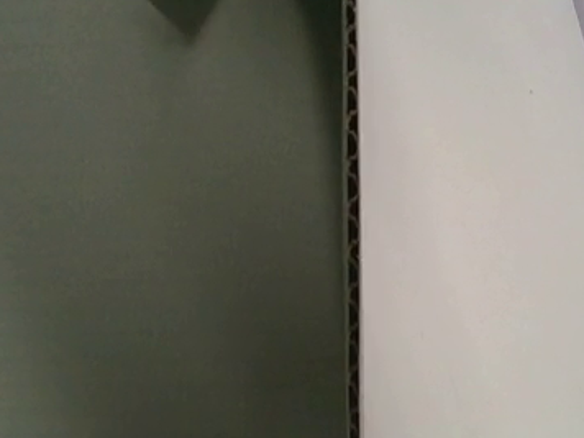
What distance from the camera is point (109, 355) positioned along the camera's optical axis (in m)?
0.18

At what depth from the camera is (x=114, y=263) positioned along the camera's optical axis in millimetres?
184

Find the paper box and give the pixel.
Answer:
[351,215]

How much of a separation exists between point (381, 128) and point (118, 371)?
0.496ft

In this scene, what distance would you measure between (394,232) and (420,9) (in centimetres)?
11.5

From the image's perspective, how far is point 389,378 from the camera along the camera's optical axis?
250 millimetres

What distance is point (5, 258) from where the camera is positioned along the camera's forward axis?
0.17 metres

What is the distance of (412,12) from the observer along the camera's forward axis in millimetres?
305

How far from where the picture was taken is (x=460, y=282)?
294mm

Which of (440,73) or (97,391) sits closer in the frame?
(97,391)

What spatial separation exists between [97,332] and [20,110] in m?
0.06

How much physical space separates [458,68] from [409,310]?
0.438 ft

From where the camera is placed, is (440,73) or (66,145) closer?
(66,145)

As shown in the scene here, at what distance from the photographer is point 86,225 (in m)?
0.18

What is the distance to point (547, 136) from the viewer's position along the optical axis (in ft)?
1.25

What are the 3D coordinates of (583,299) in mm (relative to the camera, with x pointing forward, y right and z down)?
(381, 182, 50)

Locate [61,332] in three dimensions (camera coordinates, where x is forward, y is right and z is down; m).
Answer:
(0.171, -0.059, 0.030)

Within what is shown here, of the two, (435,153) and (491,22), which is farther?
(491,22)
